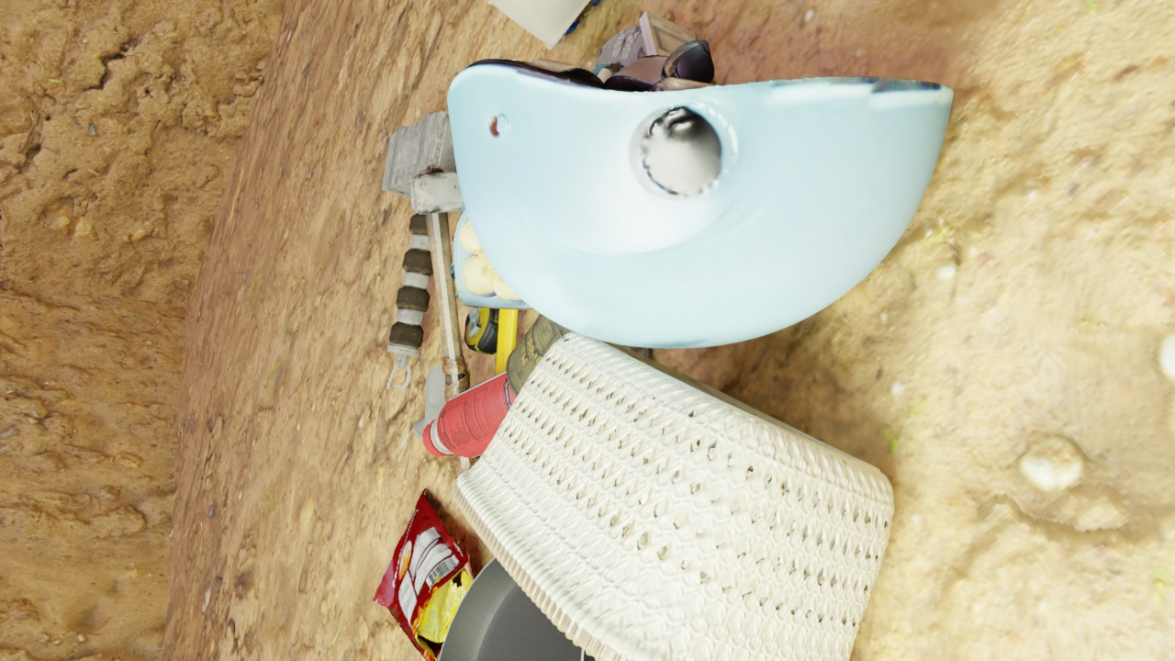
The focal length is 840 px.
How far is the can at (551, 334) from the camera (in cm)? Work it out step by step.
Edge pixels: (507, 387), (651, 349)
True size: about 11.6 cm
Size in the image = sqrt((651 - 507)^2 + (387 - 349)^2) = 149 px
Depth = focal length * true size / size in the image = 840 * 11.6 / 149 = 65.4 cm
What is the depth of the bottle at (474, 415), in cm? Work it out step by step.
Edge pixels: (507, 373), (435, 455)
True size: about 9.8 cm
Size in the image = sqrt((507 - 435)^2 + (455 - 373)^2) = 109 px
Depth = focal length * true size / size in the image = 840 * 9.8 / 109 = 75.5 cm
